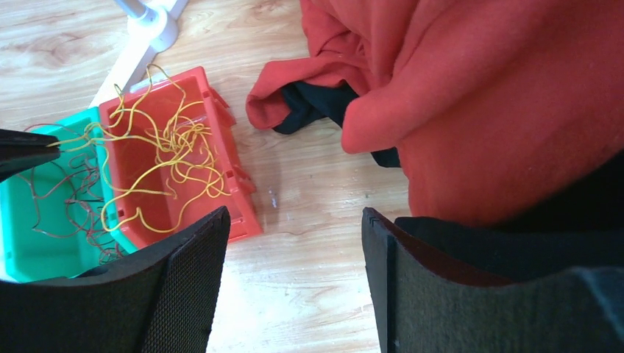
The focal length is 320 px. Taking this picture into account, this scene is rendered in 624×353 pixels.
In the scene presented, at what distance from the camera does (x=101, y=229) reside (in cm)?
37.9

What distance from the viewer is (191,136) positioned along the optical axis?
1.277 ft

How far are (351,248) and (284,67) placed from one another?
20.0cm

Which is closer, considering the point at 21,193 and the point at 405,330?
the point at 405,330

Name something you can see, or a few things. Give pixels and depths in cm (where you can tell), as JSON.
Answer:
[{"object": "red sleeve", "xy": [309, 81], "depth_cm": 30.6}, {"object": "green bin", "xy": [29, 246], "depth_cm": 32.8}, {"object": "red bin", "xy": [234, 213]}]

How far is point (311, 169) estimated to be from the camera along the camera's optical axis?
36.7 centimetres

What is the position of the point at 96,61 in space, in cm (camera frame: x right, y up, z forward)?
(-30.0, 16.0, 44.1)

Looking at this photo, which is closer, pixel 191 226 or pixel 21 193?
pixel 191 226

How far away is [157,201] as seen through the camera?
0.360 metres

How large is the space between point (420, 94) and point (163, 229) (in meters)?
0.320

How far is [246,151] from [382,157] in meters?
0.161

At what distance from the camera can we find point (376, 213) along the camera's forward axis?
0.132m

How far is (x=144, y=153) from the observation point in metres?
0.364

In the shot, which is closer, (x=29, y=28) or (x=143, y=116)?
(x=143, y=116)

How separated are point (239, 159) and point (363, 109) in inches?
8.65

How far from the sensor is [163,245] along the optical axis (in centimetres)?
9.5

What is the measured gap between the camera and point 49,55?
454 mm

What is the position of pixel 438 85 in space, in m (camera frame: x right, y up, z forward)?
(0.049, 0.034, 0.119)
